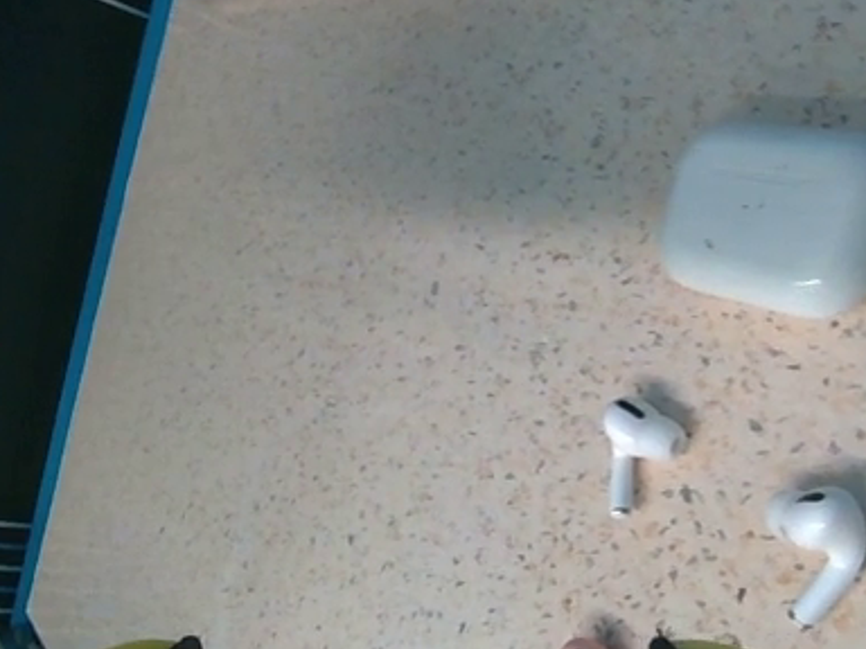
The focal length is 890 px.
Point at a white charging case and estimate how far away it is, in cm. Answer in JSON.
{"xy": [781, 217], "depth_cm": 20.6}
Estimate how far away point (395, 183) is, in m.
0.37
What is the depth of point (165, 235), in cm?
57.5
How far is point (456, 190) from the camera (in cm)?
33.9
